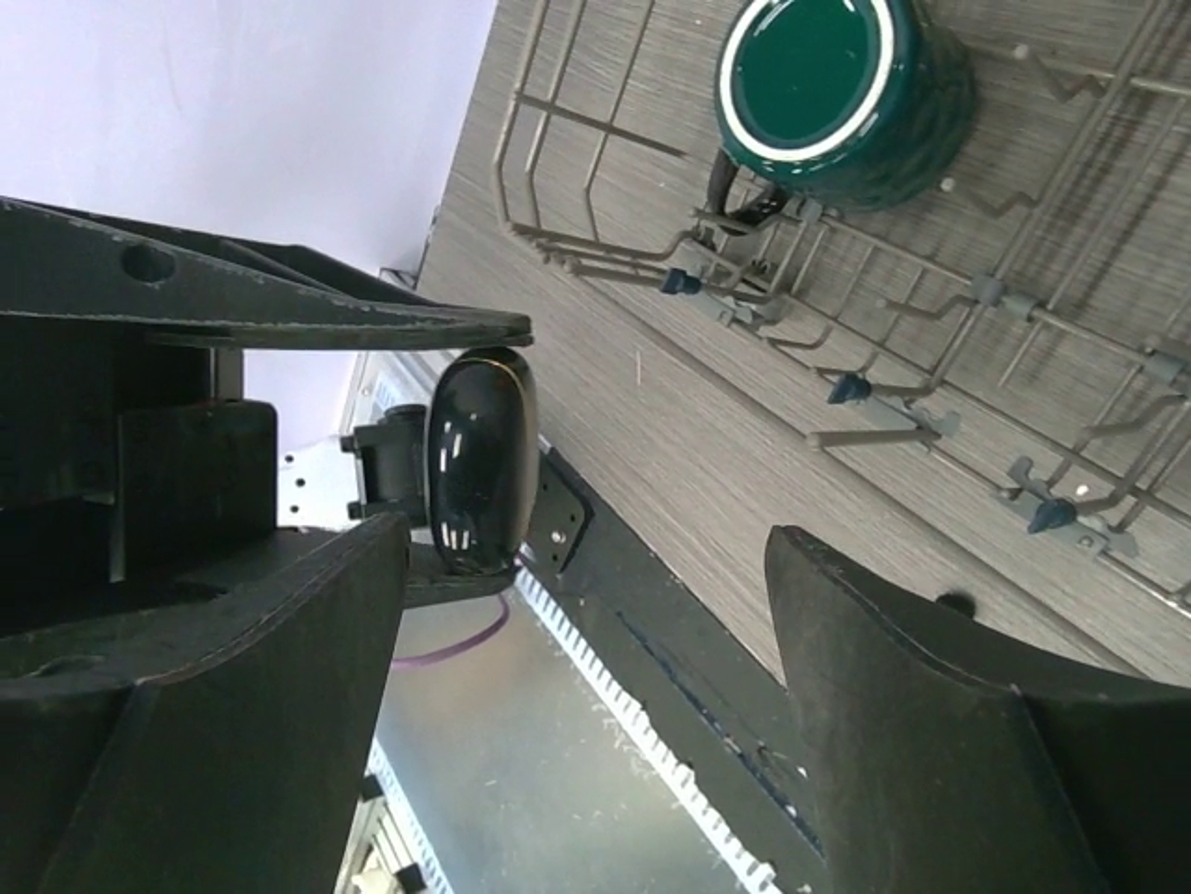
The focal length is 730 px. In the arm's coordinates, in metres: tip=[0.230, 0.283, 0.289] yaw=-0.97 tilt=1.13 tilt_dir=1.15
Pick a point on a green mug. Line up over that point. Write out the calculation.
Green mug: pixel (845, 97)
Where the gripper would land: (1029, 492)
Offset right in the picture ≈ -0.023 m
Offset up in the picture ≈ 0.149 m
Picture right, in the arm's axes = (cos(yaw), sin(yaw)) = (cos(-0.97), sin(-0.97)) = (0.565, -0.825)
Picture up, in the arm's axes = (-sin(yaw), cos(yaw)) = (0.825, 0.565)
Move = offset right × picture right + offset up × picture up = -0.023 × (0.565, -0.825) + 0.149 × (0.825, 0.565) = (0.110, 0.103) m
New position = tip + move = (0.230, 0.283) + (0.110, 0.103) = (0.340, 0.386) m
Length of the move = √(0.110² + 0.103²) = 0.151 m
Lined up before moving (within 0.02 m)? 0.151 ≥ 0.02, so no
